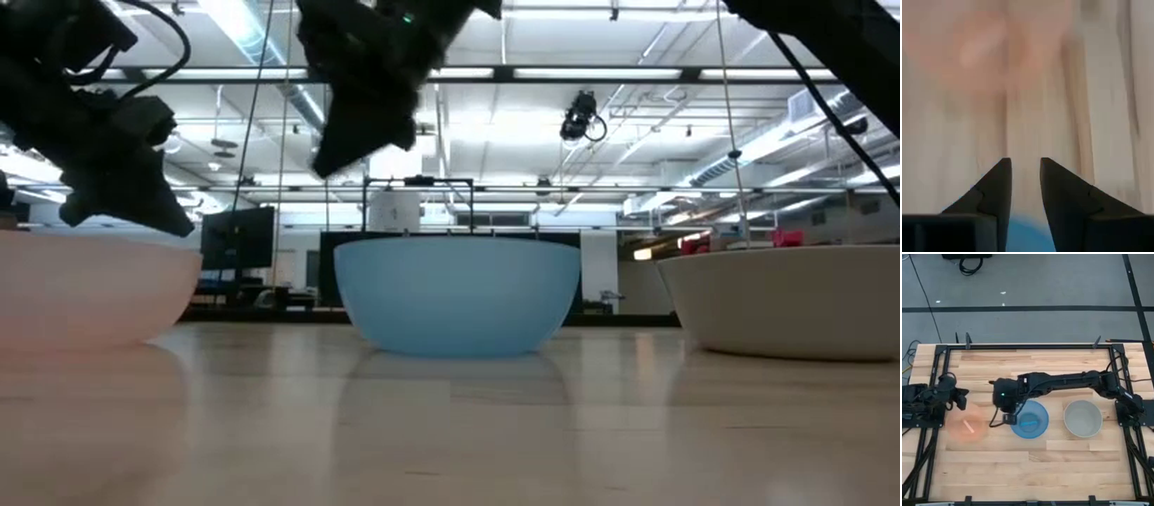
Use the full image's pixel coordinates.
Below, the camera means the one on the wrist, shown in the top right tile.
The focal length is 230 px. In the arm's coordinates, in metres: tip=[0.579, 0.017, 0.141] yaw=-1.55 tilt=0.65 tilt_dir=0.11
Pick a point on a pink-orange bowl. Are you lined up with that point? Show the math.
Pink-orange bowl: pixel (989, 42)
Going straight down, the gripper lands at: (1027, 182)
Error right in the image ≈ -0.046 m
Error up in the image ≈ 0.177 m
Image right, in the arm's axes = (cos(yaw), sin(yaw)) = (cos(-1.55), sin(-1.55)) = (0.021, -1.000)
Image up, in the arm's axes = (-sin(yaw), cos(yaw)) = (1.000, 0.021)
Move = error right × image right + error up × image up = -0.046 × (0.021, -1.000) + 0.177 × (1.000, 0.021) = (0.176, 0.050) m
Target = tip + move = (0.579, 0.017) + (0.176, 0.050) = (0.755, 0.067) m
Distance to move = √(0.176² + 0.050²) = 0.183 m
Lined up (within 0.02 m)? 0.183 ≥ 0.02, so no
